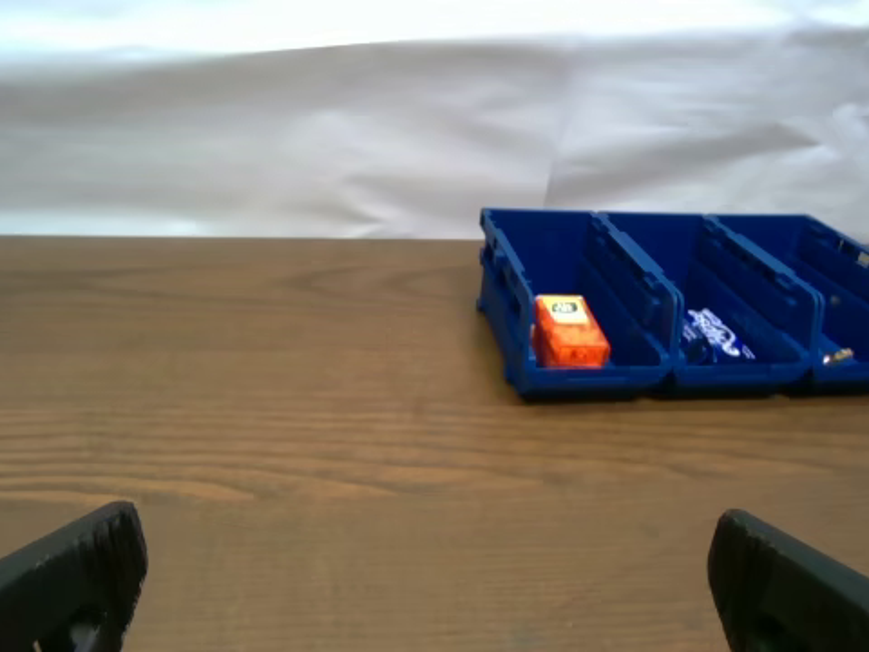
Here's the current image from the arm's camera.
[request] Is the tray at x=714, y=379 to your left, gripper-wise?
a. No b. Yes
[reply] a
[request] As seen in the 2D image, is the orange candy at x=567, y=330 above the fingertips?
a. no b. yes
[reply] b
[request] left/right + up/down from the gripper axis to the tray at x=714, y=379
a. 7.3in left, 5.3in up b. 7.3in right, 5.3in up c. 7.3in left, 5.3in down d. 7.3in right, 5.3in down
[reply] d
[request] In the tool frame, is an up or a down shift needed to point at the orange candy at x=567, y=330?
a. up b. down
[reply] b
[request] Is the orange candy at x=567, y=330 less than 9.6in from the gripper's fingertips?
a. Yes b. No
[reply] b
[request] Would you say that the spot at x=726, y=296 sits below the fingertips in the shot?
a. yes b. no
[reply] b
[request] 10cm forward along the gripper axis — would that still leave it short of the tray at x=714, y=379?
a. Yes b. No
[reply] a
